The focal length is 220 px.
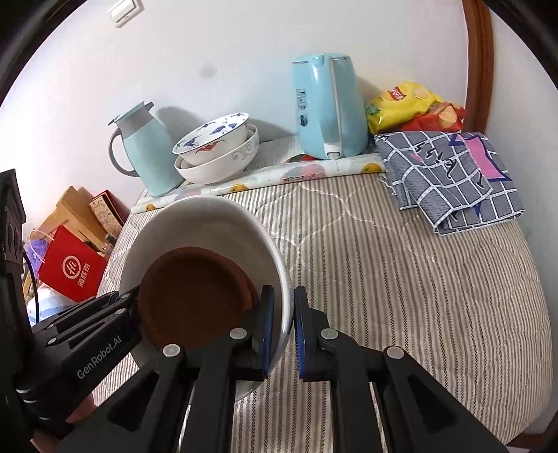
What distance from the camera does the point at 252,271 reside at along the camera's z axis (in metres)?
0.129

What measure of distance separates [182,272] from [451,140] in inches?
16.48

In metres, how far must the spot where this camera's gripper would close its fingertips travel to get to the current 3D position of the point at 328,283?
0.146

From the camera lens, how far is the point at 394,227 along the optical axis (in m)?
0.284

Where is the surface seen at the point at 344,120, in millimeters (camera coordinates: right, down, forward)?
(105, -203, 321)

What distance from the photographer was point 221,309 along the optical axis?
4.46 inches

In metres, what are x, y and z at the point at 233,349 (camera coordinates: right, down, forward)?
(-0.018, 0.041, 0.069)

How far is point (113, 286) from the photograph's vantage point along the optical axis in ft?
1.165

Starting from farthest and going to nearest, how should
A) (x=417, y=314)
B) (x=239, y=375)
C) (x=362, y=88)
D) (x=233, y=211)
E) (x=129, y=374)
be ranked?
(x=362, y=88) > (x=129, y=374) > (x=417, y=314) > (x=233, y=211) > (x=239, y=375)

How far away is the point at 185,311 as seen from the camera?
0.364ft

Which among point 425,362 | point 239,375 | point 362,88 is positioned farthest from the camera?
point 362,88

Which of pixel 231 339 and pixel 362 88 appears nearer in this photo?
pixel 231 339

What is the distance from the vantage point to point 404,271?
0.798 feet

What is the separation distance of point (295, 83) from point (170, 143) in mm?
327

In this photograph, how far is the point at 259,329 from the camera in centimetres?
8.1

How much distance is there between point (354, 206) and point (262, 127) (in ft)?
1.072

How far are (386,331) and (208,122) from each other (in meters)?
0.574

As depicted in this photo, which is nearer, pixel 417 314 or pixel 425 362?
pixel 425 362

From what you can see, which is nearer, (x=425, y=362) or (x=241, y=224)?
(x=241, y=224)

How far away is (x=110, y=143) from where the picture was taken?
33.9 cm

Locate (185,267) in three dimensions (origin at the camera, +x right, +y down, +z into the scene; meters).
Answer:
(-0.058, 0.017, 0.116)

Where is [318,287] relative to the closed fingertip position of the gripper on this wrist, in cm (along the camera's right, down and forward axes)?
(4.2, 2.7, 13.4)

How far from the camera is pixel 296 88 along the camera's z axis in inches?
12.55

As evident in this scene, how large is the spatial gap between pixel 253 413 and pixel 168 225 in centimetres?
22.2

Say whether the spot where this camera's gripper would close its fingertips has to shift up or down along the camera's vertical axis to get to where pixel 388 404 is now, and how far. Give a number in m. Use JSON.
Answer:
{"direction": "down", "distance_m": 0.016}

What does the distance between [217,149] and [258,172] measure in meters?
0.092

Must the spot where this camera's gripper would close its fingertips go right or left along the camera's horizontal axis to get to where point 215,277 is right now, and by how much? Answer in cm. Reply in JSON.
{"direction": "left", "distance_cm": 4.0}
